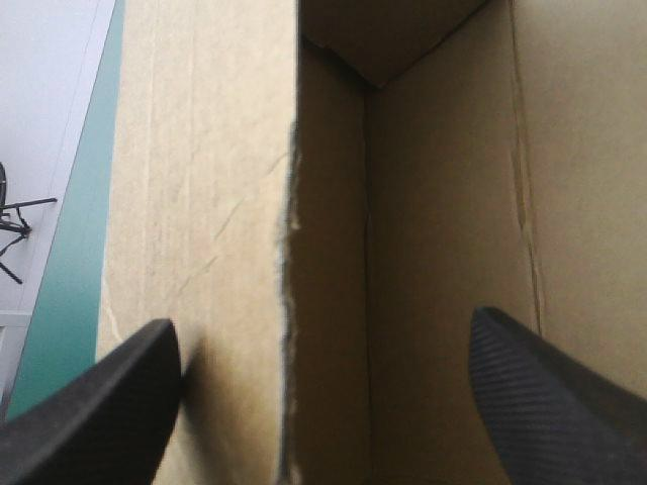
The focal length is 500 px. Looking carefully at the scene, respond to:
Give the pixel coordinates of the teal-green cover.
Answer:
[71,274]

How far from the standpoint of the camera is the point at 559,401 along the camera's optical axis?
0.262ft

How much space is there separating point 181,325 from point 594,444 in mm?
95

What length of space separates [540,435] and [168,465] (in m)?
0.089

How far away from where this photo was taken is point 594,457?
0.228 ft

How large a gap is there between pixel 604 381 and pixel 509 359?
1.7 cm

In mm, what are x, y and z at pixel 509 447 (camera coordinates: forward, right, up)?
(100, 38, -45)

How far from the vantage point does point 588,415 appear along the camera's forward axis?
7.3cm

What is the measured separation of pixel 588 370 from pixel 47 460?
0.085 metres

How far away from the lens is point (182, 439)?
122 mm

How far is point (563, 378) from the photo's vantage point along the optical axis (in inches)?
3.30

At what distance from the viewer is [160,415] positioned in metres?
0.105

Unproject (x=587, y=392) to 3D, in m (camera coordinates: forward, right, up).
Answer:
(0.080, 0.042, -0.028)

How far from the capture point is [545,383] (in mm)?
85

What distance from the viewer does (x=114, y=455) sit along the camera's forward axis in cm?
8.5
